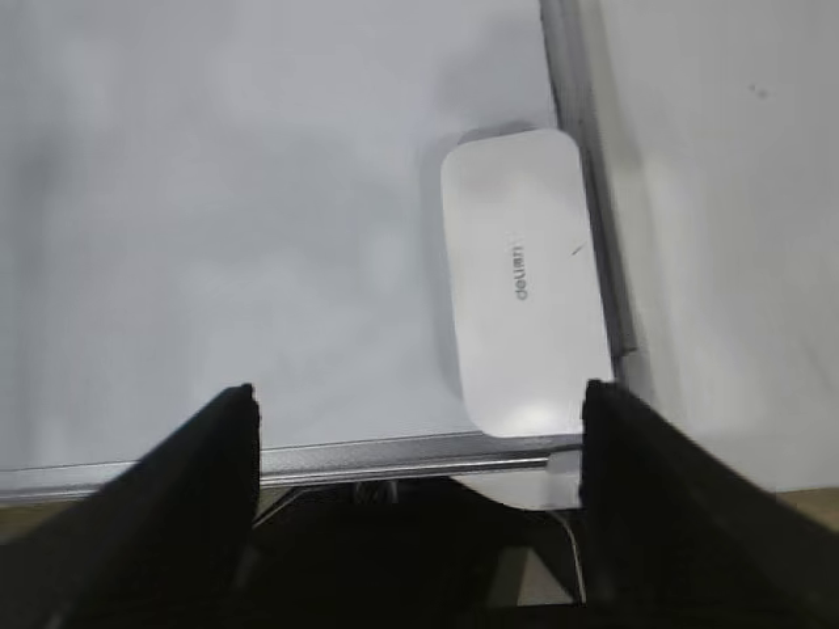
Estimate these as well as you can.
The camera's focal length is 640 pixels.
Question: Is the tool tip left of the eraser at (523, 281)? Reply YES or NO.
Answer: YES

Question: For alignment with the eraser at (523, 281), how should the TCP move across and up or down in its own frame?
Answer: right by 0.047 m and down by 0.033 m

